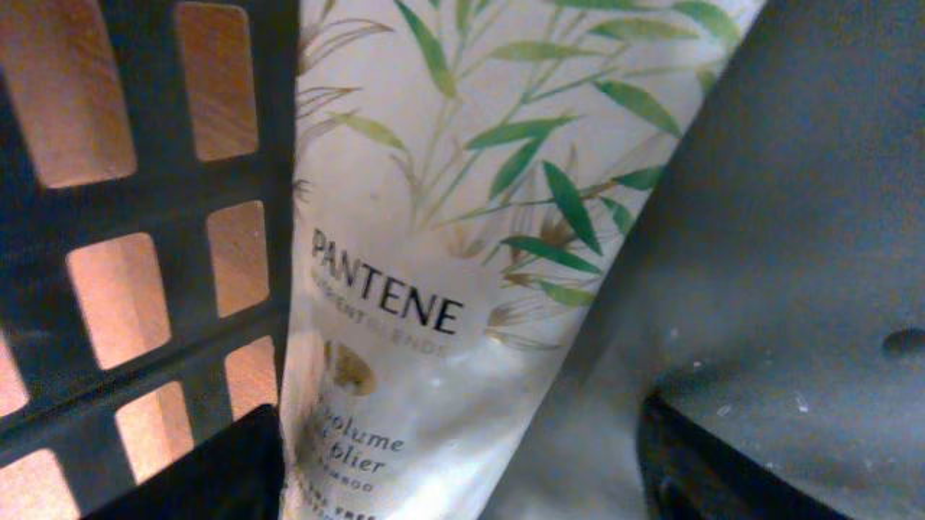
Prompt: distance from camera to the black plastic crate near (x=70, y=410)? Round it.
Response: 8 cm

